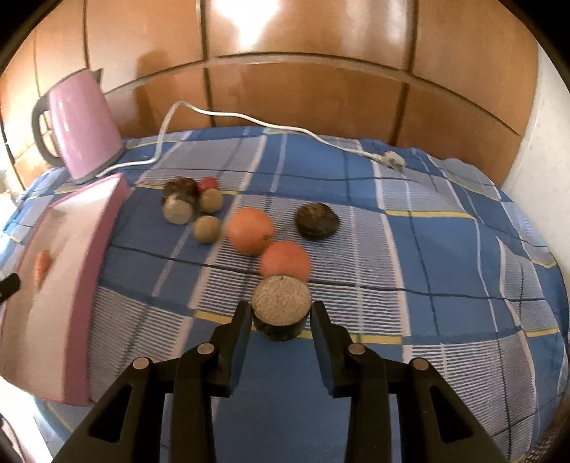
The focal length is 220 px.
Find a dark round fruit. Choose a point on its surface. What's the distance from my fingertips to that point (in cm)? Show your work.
Where the fingertips would meet: pixel (282, 309), depth ~ 12.9 cm
Dark round fruit: pixel (317, 221), depth ~ 19.7 cm
Forward = object depth - fingertip depth = 19.7 - 12.9 = 6.8 cm
Right of the fingertips ~ 3.3 cm
Down from the fingertips ~ -6.1 cm
Straight-line distance = sqrt(forward**2 + right**2 + down**2) = sqrt(6.8**2 + 3.3**2 + (-6.1)**2) = 9.7 cm
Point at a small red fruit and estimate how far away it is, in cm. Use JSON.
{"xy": [208, 183], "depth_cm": 23.5}
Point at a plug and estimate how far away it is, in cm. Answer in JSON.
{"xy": [392, 160], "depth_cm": 28.5}
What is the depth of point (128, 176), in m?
0.284
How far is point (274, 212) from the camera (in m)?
0.233
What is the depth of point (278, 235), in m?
0.212
